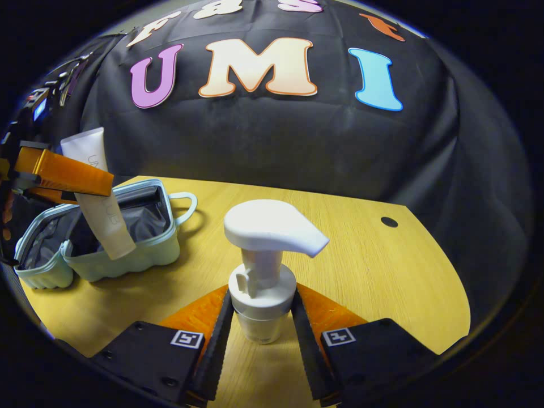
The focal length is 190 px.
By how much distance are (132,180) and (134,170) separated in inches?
2.31

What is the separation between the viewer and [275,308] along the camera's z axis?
95 millimetres

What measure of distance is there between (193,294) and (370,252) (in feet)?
1.14

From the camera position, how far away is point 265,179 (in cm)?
58.3

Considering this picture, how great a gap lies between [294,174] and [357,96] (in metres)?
0.36

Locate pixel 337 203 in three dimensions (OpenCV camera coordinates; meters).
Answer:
(0.197, -0.002, 0.516)

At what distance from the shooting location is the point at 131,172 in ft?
2.12

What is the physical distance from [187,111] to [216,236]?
47.9 cm

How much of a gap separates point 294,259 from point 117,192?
1.662ft

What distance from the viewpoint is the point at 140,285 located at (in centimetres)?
21.4

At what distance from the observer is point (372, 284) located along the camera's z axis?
0.827 feet

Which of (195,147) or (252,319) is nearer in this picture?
(252,319)

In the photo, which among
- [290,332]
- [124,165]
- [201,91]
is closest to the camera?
[290,332]

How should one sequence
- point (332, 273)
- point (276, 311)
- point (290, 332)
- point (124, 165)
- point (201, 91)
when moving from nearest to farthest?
point (276, 311) → point (290, 332) → point (332, 273) → point (201, 91) → point (124, 165)

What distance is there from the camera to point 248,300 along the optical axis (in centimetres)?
9.6

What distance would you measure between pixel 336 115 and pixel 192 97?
0.46m

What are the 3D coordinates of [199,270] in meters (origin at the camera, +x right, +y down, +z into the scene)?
(-0.123, 0.128, 0.270)

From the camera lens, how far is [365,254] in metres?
0.32

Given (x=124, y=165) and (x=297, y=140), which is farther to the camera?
(x=124, y=165)

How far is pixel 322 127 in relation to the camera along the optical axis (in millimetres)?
469

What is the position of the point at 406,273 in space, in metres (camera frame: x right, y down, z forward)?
(0.277, 0.156, 0.264)

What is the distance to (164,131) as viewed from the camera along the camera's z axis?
1.735ft

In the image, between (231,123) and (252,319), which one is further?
(231,123)
